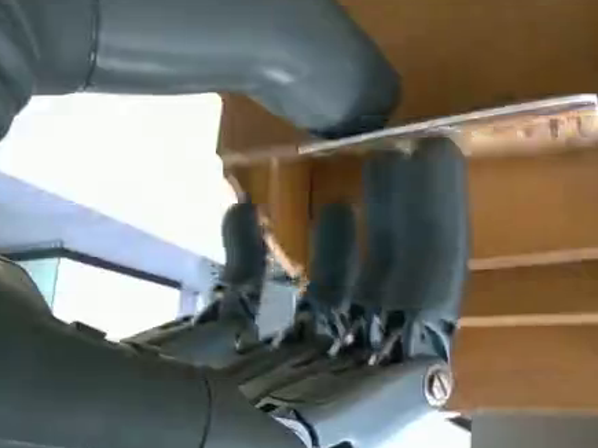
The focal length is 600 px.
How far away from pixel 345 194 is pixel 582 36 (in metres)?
0.09

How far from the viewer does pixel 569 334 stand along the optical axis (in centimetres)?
22.1

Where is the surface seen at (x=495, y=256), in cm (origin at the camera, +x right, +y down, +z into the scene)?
(5.9, 1.0, 17.0)

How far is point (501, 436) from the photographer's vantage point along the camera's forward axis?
0.33 meters

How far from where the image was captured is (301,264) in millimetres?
198

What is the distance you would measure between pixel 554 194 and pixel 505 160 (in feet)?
0.06

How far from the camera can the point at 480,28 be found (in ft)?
0.47

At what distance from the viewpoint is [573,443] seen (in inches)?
12.21

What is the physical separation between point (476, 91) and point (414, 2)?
0.03 meters

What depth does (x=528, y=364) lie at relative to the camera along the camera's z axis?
22.5 centimetres

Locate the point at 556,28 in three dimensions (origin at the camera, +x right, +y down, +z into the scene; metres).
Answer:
(0.061, -0.047, 0.135)

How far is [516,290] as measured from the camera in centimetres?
18.6

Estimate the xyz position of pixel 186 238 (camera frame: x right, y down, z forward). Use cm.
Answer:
(-9.5, 1.3, 53.9)

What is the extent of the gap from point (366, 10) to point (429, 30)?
2.1cm

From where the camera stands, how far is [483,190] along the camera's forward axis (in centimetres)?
17.9

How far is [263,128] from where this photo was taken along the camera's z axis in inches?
6.33
